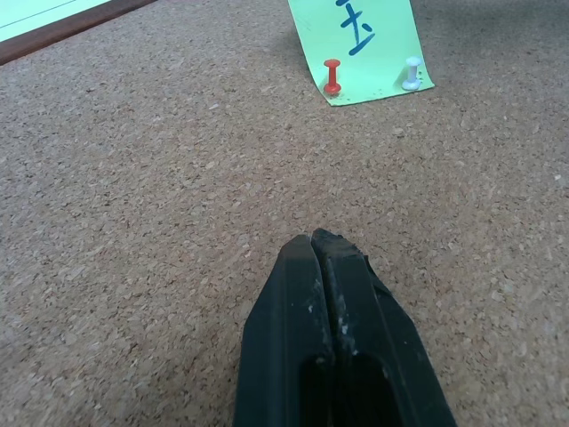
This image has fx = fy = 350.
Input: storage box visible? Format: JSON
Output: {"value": false}
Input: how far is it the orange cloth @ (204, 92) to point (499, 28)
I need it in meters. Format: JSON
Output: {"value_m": null}
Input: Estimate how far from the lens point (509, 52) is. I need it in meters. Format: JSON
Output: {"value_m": 0.177}
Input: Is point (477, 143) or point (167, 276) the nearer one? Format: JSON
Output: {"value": "point (167, 276)"}
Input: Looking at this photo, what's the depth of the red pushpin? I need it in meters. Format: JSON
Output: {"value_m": 0.149}
